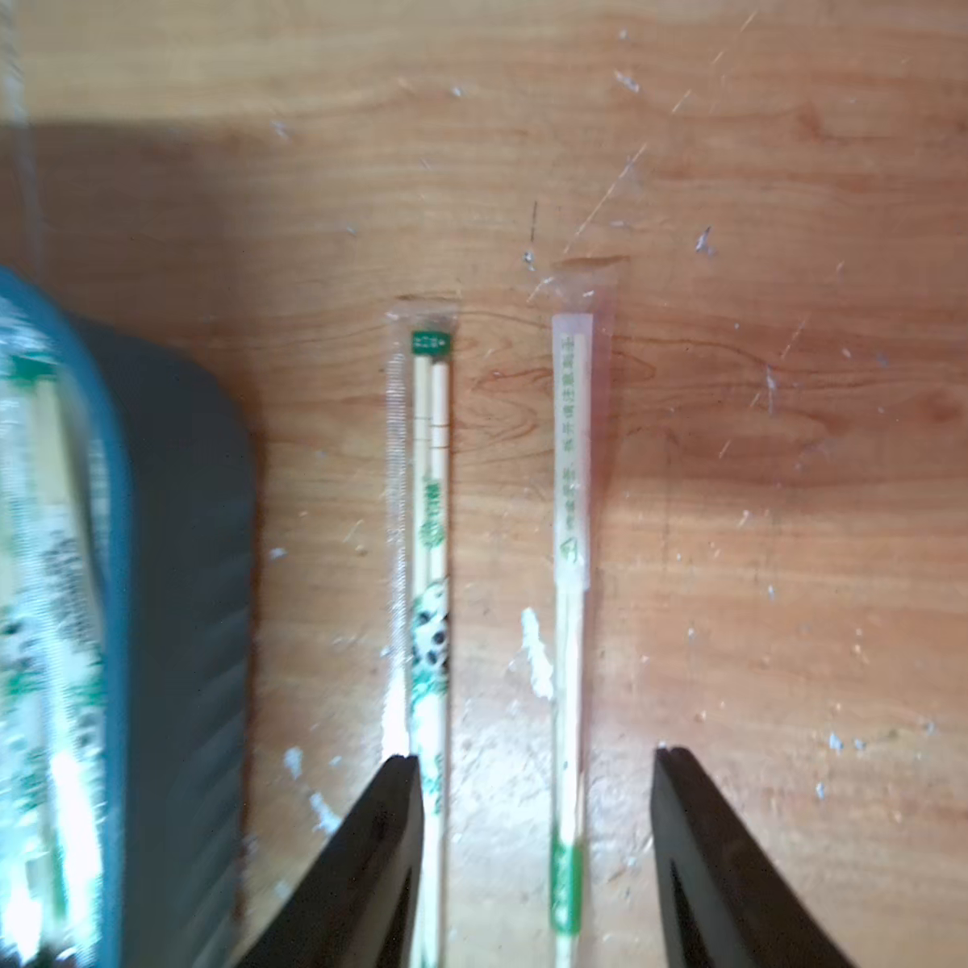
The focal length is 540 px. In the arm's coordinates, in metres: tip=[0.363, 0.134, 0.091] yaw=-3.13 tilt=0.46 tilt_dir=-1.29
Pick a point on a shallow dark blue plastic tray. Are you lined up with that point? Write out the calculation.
Shallow dark blue plastic tray: pixel (168, 428)
Going straight down, the gripper lands at: (571, 642)
Gap right in the image ≈ -0.095 m
Gap up in the image ≈ 0.059 m
Image right, in the arm's axes = (cos(yaw), sin(yaw)) = (cos(-3.13), sin(-3.13)) = (-1.000, -0.012)
Image up, in the arm's axes = (-sin(yaw), cos(yaw)) = (0.012, -1.000)
Move = gap right * image right + gap up * image up = -0.095 * (-1.000, -0.012) + 0.059 * (0.012, -1.000) = (0.096, -0.058) m
New position = tip + move = (0.363, 0.134) + (0.096, -0.058) = (0.459, 0.076) m
Length of the move = sqrt(0.096^2 + (-0.058)^2) = 0.112 m
Lined up (within 0.02 m)? 0.112 >= 0.02, so no
